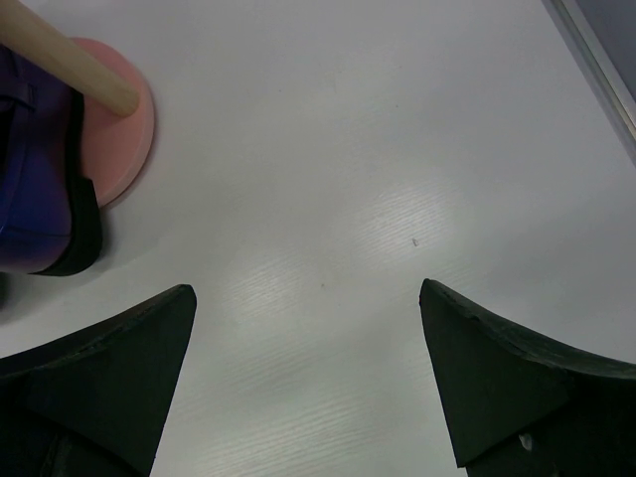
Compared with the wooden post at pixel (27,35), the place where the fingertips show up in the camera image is lower.
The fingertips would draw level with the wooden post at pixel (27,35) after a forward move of 19.0 cm.
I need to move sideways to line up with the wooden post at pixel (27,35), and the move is 18.7 cm to the left.
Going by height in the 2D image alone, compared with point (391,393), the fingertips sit higher.
